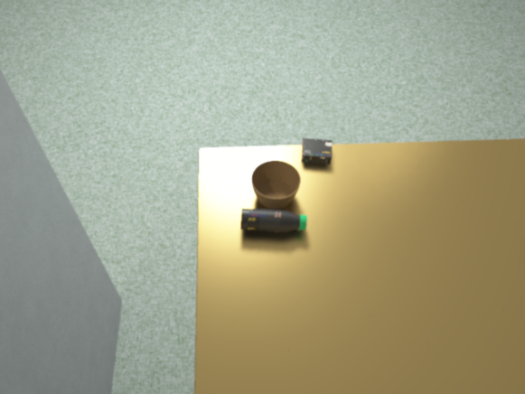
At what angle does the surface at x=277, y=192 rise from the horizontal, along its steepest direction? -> Approx. 0°.
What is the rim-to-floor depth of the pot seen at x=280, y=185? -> Approx. 4.9 cm.
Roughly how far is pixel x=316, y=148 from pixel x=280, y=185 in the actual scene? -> Approx. 12.2 cm.
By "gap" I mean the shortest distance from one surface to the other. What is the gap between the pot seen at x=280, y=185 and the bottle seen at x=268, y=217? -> Approx. 1.4 cm.
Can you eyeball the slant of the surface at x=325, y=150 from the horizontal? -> Approx. 0°.
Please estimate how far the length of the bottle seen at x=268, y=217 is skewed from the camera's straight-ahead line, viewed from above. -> Approx. 89°.
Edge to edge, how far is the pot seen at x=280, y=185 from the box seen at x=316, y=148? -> Approx. 6.1 cm.
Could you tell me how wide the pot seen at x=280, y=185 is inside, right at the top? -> Approx. 9.8 cm.
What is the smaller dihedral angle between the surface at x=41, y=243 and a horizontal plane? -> Approx. 90°.
